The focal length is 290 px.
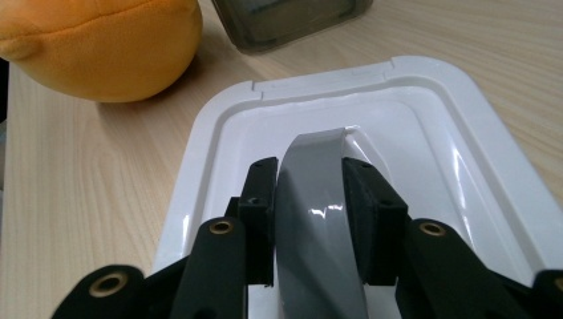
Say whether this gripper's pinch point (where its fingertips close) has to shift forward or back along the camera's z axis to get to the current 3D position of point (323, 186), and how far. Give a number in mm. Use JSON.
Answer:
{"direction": "back", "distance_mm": 27}

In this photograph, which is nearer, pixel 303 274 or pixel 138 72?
pixel 303 274

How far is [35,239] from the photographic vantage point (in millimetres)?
170

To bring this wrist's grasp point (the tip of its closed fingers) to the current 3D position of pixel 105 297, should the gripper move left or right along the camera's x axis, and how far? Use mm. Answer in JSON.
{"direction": "left", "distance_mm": 39}

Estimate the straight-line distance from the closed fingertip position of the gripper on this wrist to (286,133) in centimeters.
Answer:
7.1

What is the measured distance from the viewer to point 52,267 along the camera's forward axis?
6.13 inches

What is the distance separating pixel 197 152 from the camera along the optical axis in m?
0.172

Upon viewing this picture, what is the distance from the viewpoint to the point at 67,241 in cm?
16.5

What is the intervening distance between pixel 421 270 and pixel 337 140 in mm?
58

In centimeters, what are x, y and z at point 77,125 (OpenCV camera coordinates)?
(-16.6, -2.7, 23.3)

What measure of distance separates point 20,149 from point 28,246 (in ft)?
0.341

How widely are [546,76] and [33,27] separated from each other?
0.931 feet

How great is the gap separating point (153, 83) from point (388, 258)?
194 mm

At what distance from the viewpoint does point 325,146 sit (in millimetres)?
101

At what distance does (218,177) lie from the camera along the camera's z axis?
0.557ft

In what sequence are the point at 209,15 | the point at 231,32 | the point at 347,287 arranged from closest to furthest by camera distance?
the point at 347,287
the point at 231,32
the point at 209,15

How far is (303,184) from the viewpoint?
0.087 meters

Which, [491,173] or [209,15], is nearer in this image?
[491,173]

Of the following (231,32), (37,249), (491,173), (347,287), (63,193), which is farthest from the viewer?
(231,32)

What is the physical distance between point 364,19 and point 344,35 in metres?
0.026

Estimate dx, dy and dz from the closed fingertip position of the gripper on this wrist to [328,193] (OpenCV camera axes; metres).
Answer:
(0.005, 0.003, -0.029)

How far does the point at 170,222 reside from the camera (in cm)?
14.7

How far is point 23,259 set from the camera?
163 mm

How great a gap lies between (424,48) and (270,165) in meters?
0.171

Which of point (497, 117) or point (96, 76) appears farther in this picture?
point (96, 76)

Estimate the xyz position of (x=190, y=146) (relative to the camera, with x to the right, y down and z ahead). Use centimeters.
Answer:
(-5.6, -0.8, 17.7)

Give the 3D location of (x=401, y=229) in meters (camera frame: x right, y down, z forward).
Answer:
(0.028, 0.016, 0.068)
